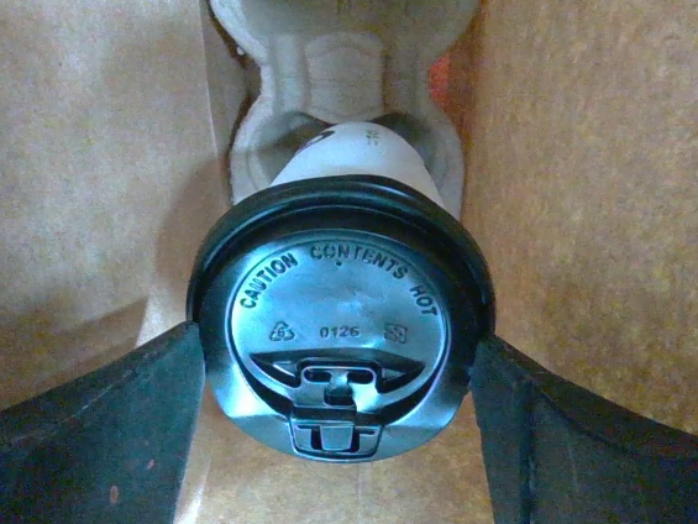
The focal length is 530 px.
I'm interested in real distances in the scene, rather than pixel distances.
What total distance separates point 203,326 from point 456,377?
0.227 ft

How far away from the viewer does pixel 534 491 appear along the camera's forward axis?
0.091m

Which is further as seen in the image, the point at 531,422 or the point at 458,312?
the point at 458,312

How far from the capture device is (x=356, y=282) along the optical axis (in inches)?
5.26

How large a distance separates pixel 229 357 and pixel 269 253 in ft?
0.108

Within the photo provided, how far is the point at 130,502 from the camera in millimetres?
99

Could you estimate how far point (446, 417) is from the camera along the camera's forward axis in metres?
0.147

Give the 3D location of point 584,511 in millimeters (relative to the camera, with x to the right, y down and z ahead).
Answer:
(32, 34, 71)

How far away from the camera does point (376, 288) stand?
13.4 centimetres

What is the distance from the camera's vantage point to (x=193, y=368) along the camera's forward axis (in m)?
0.136

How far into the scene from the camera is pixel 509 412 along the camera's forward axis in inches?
4.20

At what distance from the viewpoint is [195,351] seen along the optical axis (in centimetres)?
13.7

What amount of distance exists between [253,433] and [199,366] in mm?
27

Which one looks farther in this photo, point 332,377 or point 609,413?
point 332,377

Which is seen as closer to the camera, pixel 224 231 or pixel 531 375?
pixel 531 375

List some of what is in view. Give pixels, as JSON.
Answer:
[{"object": "pulp tray", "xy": [340, 53]}]

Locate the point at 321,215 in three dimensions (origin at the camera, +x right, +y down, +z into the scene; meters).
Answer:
(-0.007, -0.011, 0.131)

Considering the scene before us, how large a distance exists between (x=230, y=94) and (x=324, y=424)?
6.77 inches
